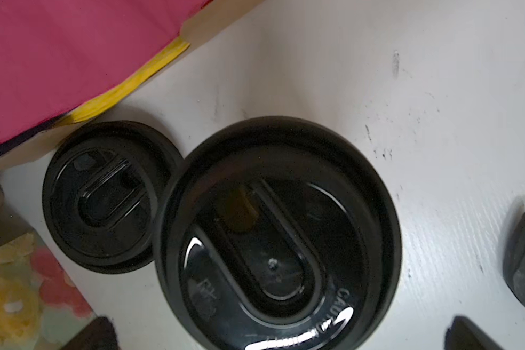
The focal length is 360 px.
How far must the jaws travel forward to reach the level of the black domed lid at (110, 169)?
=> Looks like 120 millimetres.
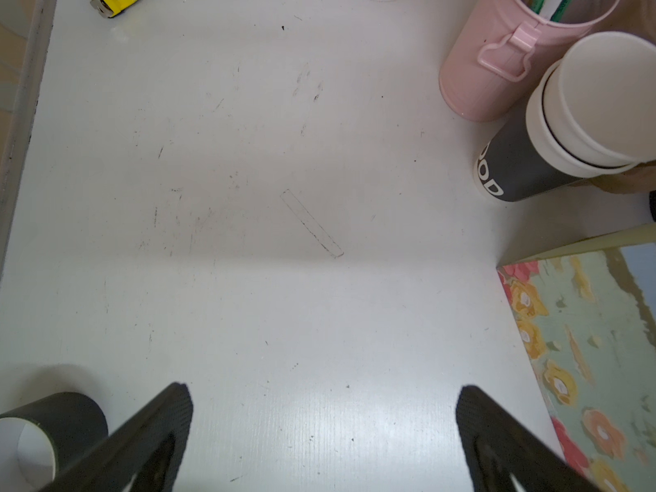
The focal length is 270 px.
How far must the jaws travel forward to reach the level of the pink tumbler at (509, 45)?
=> Looks like 211 millimetres.
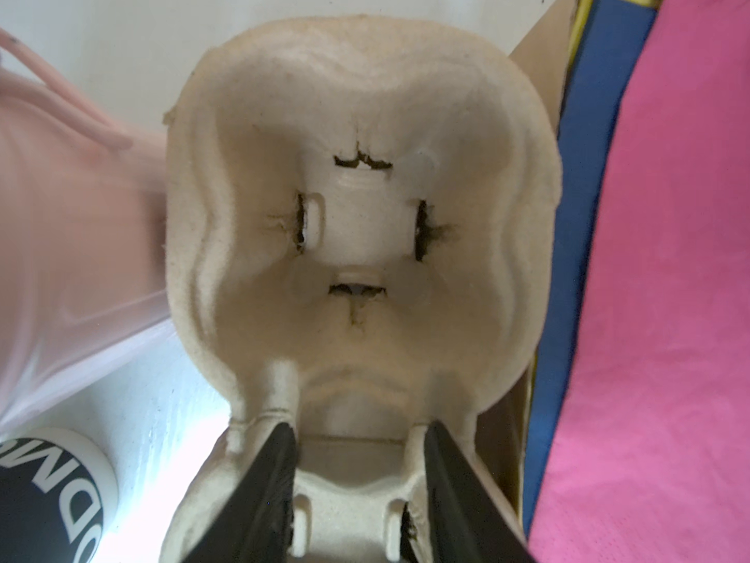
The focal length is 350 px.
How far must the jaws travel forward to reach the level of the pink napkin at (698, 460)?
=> Looks like 7 millimetres.
